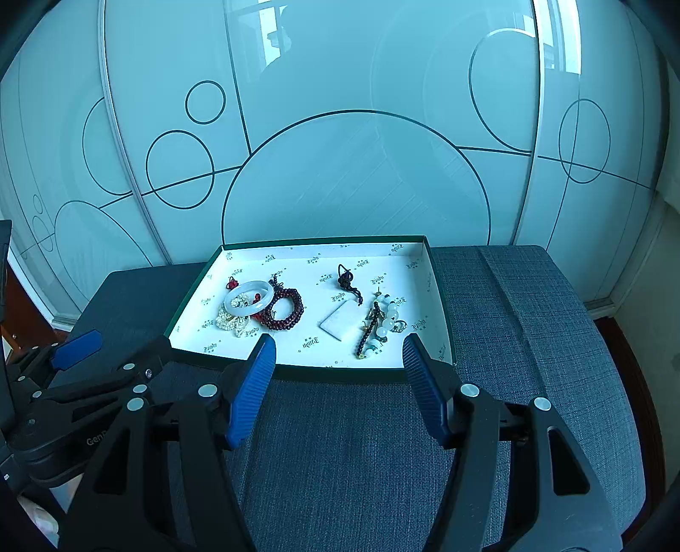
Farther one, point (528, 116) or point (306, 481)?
Point (528, 116)

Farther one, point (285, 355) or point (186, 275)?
Point (186, 275)

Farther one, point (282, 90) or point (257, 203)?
Point (257, 203)

